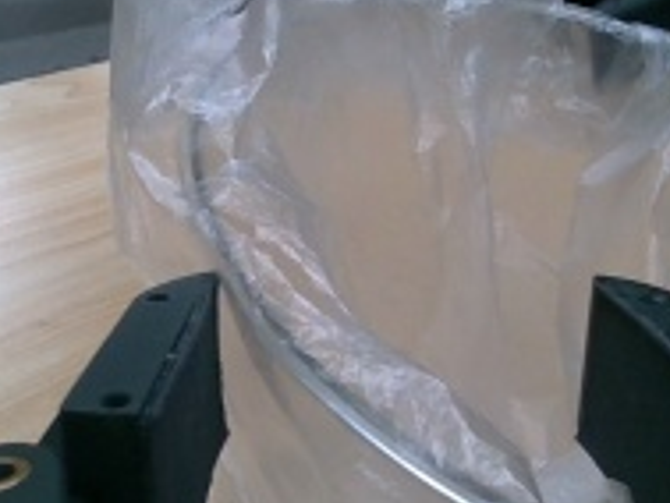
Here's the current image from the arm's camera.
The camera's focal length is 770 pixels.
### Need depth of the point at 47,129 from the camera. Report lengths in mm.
It's 397 millimetres away.

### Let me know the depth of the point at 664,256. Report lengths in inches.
Somewhere near 8.3 inches.

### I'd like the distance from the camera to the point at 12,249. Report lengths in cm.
Roughly 32.4 centimetres.

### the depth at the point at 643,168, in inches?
Its depth is about 8.3 inches.

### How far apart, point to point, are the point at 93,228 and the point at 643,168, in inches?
Roughly 9.2 inches.

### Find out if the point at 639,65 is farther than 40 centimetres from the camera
No.

